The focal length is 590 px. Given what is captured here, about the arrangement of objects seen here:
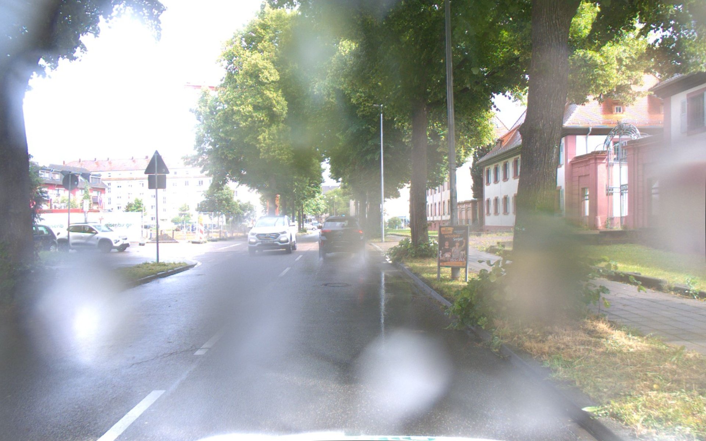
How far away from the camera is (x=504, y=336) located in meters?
7.12

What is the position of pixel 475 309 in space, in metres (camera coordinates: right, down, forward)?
(1.55, 1.17, 7.87)

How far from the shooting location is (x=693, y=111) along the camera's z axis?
25628 millimetres

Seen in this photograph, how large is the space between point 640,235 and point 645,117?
15.9 meters

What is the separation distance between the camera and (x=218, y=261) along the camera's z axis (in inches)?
892

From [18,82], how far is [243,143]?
121 ft

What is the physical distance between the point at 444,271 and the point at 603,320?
7723 millimetres

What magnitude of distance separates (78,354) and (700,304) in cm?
886

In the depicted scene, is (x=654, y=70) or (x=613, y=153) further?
(x=613, y=153)

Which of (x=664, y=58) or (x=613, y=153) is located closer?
(x=664, y=58)

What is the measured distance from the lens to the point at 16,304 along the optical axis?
9.74 metres

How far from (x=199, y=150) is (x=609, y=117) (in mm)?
30519

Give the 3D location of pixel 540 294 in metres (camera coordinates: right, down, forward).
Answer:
(2.32, 0.95, 7.59)

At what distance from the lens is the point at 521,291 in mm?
7707

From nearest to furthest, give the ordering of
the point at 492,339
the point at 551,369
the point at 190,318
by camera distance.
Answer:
the point at 551,369
the point at 492,339
the point at 190,318

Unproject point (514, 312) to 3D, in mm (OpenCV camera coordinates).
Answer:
(2033, 1183, 7736)

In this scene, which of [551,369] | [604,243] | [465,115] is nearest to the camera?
[551,369]

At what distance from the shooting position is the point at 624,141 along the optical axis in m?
35.5

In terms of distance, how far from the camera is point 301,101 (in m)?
45.0

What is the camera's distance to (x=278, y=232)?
1040 inches

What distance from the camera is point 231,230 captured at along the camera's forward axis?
162 ft

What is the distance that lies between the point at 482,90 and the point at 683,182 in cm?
1331
